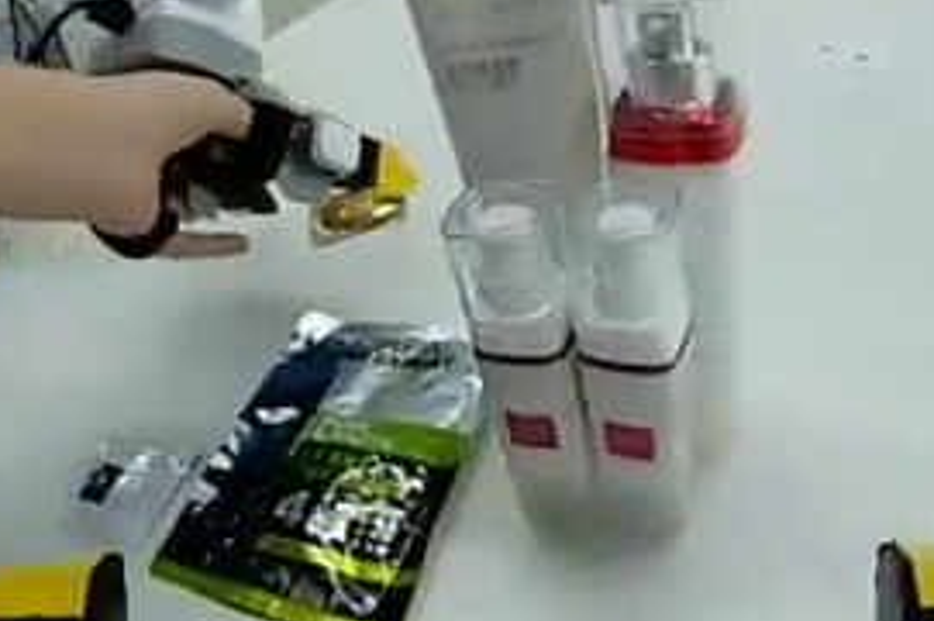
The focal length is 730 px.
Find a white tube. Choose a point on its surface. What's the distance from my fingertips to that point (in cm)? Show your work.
Where the fingertips would meet: pixel (562, 534), depth ≈ 12.8 cm
White tube: pixel (494, 63), depth ≈ 21.5 cm
Ahead = object depth − fingertip depth = 21.5 − 12.8 = 8.7 cm
Right of the fingertips ≈ -1.3 cm
Down from the fingertips ≈ -10.7 cm
Straight-line distance = √(ahead² + right² + down²) = √(8.7² + (-1.3)² + (-10.7)²) = 13.9 cm
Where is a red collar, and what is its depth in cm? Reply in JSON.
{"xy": [680, 129], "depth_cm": 19.2}
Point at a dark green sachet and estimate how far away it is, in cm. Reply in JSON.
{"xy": [325, 477], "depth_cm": 27.5}
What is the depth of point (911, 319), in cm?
28.4
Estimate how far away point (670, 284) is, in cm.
17.8
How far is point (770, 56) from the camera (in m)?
0.56
